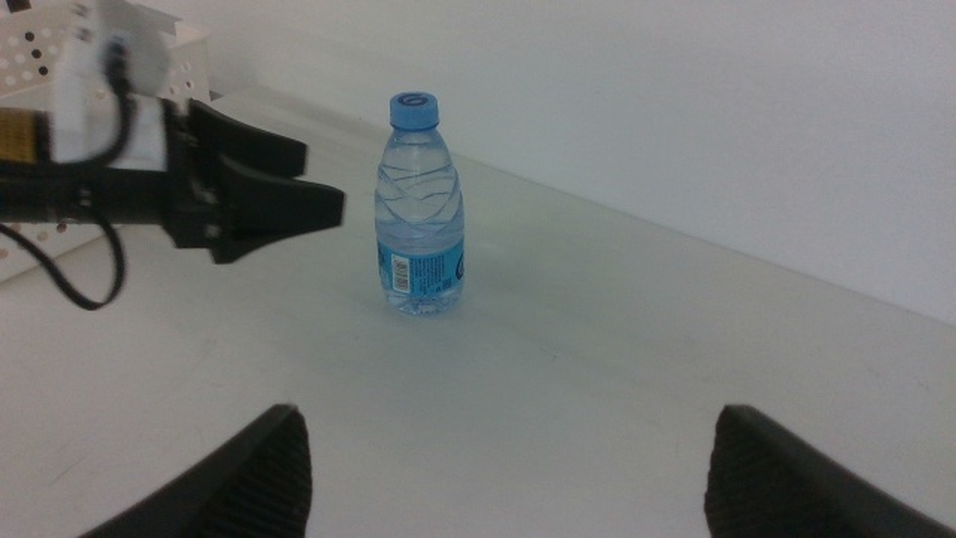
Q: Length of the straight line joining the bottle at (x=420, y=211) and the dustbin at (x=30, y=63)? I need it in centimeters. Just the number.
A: 45.3
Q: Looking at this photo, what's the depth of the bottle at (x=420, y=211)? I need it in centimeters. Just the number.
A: 45.9
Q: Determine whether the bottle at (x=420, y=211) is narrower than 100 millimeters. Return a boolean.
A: True
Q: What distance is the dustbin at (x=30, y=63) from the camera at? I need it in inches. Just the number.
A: 25.2
